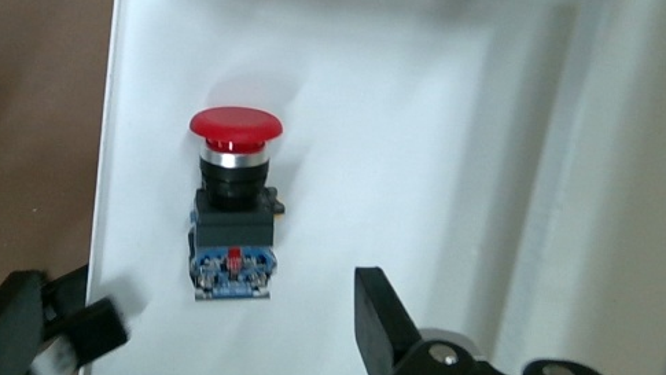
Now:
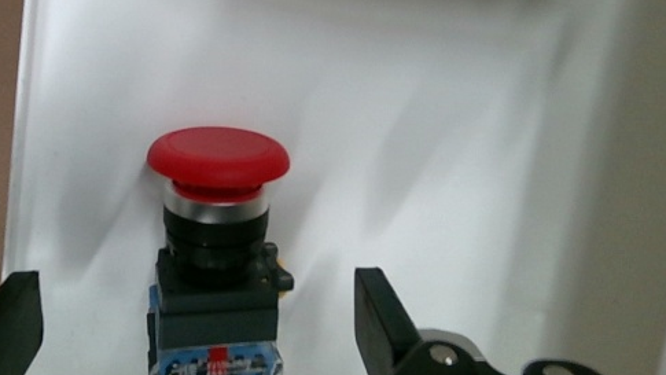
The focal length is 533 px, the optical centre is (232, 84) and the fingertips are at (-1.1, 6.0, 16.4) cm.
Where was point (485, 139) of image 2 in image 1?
[432, 116]
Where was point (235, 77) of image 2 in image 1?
[253, 70]
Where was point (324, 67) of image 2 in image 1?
[316, 64]
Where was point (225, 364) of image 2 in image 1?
[239, 260]
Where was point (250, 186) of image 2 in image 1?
[256, 143]
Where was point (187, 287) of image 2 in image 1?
[214, 208]
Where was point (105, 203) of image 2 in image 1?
[163, 156]
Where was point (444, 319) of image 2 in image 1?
[399, 249]
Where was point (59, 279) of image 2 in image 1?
[131, 203]
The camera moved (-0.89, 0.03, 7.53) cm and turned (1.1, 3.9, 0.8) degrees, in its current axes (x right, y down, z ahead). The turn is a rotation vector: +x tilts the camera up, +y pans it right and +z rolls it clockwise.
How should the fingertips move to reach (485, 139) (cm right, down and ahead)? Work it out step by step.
Match in image 1: (432, 116)
Lens distortion: small
With the camera's turn undone = (432, 116) rotated by (-1.1, -3.9, -0.8) degrees = (392, 123)
Parallax in x = 392 − 485 = -93 px
Pixels from centre = 392 − 232 = 160 px
Depth = (focal length × move right − pixels from centre × move ahead) ÷ parallax = (533 × (-0.89) − 160 × 7.53) ÷ (-93) = (-474.37 − 1204.8) ÷ (-93) = -1679.17 ÷ (-93) = 18.1 cm
Right of the camera = (x − centre x) × depth ÷ focal length = (485 − 232) × 18.1 ÷ 533 = 8.6 cm
Down from the camera = (y − centre y) × depth ÷ focal length = (139 − 84) × 18.1 ÷ 533 = 1.9 cm
Offset = (right, down, depth) − fingertips = (8.6, 1.9, 18.1) − (-1.1, 6.0, 16.4) = (9.7, -4.1, 1.7) cm
Between the fingers? no
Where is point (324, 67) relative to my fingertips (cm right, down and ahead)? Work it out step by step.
Match in image 1: (316, 64)
Lens distortion: small
With the camera's turn undone = (316, 64) rotated by (-1.1, -3.9, -0.8) degrees = (279, 73)
Parallax in x = 279 − 324 = -45 px
Pixels from centre = 279 − 232 = 47 px
Depth = (focal length × move right − pixels from centre × move ahead) ÷ parallax = (533 × (-0.89) − 47 × 7.53) ÷ (-45) = (-474.37 − 353.91) ÷ (-45) = -828.28 ÷ (-45) = 18.4 cm
Right of the camera = (x − centre x) × depth ÷ focal length = (324 − 232) × 18.4 ÷ 533 = 3.2 cm
Down from the camera = (y − centre y) × depth ÷ focal length = (67 − 84) × 18.4 ÷ 533 = -0.6 cm
Offset = (right, down, depth) − fingertips = (3.2, -0.6, 18.4) − (-1.1, 6.0, 16.4) = (4.3, -6.6, 2.0) cm
Between the fingers? no
